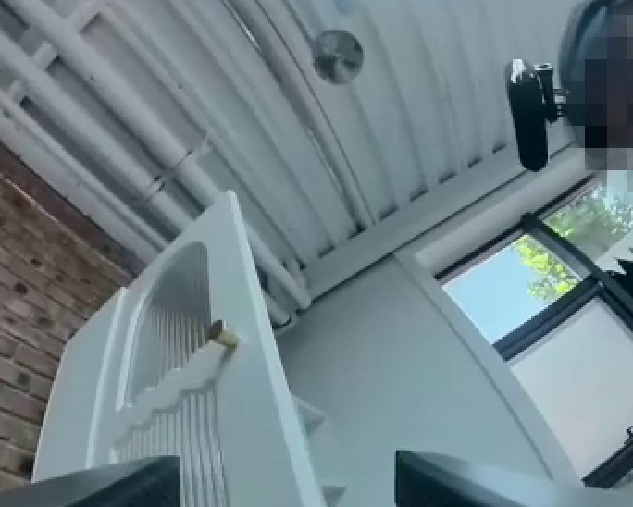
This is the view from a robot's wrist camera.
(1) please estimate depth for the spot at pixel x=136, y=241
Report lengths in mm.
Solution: It's roughly 1127 millimetres from the lens.
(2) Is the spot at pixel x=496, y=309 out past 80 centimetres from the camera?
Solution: Yes.
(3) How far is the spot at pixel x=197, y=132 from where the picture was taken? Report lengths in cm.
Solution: The spot at pixel x=197, y=132 sits about 134.4 centimetres away.
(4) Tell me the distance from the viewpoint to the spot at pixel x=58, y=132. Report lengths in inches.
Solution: The spot at pixel x=58, y=132 sits about 31.5 inches away.
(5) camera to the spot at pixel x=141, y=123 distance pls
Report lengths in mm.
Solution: 888 millimetres.
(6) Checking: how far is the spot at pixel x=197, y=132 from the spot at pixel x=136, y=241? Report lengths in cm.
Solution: About 63.0 centimetres apart.
